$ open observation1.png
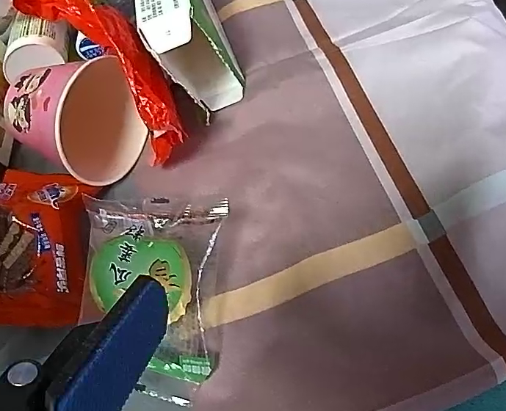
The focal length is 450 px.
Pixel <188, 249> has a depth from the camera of 0.216 meters.
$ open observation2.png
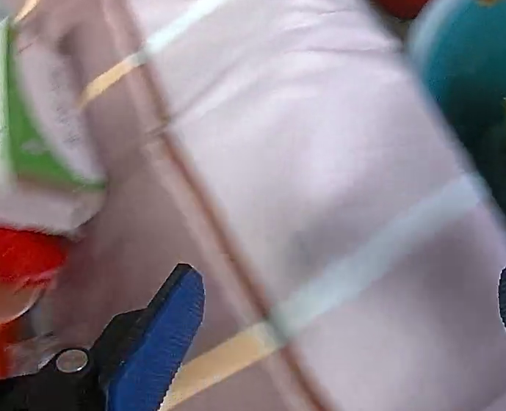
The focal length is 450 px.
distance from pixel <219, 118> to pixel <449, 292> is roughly 0.144 meters
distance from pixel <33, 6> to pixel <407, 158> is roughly 0.420 meters
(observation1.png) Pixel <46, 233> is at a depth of 0.218 meters.
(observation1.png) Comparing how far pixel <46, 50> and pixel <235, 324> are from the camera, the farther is pixel <46, 50>.
